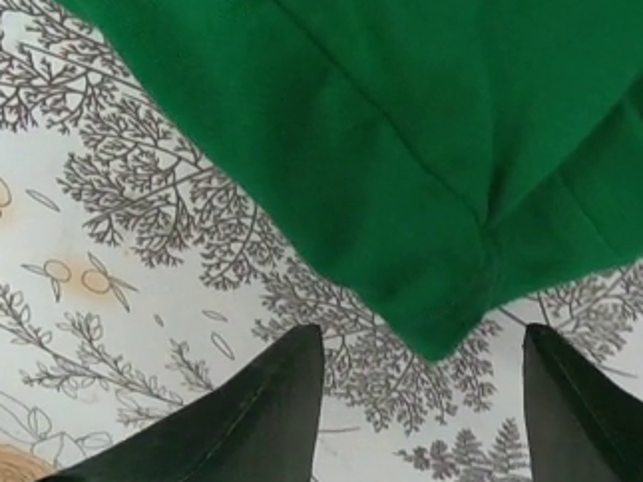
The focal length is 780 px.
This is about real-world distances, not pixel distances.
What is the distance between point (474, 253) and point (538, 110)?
1.25 inches

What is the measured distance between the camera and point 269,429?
0.10m

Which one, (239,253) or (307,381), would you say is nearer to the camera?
(307,381)

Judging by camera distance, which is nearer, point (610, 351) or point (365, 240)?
point (365, 240)

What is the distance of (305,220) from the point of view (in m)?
0.15

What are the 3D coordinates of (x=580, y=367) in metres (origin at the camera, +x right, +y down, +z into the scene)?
(0.039, 0.019, 0.113)

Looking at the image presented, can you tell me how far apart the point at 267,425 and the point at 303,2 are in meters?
0.07

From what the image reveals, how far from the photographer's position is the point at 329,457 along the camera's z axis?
21.4 cm

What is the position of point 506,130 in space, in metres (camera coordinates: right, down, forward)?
(0.033, -0.020, 0.138)

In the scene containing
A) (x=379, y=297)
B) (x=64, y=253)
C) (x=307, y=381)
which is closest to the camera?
(x=307, y=381)

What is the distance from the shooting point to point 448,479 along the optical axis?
0.694ft

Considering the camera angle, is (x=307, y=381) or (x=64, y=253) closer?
(x=307, y=381)

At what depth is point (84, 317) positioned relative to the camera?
0.652ft

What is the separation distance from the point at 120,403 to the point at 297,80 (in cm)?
11.4

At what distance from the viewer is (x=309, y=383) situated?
138mm

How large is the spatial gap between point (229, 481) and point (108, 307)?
0.12 metres

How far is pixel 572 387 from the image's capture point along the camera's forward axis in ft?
0.34

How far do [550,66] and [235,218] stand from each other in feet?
0.25

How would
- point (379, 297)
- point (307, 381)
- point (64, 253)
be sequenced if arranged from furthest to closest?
point (64, 253) → point (379, 297) → point (307, 381)

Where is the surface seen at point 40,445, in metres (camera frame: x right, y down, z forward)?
(-0.078, 0.057, 0.231)

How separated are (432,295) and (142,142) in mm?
67

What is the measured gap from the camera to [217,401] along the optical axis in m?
0.11

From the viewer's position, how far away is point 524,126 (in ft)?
0.45
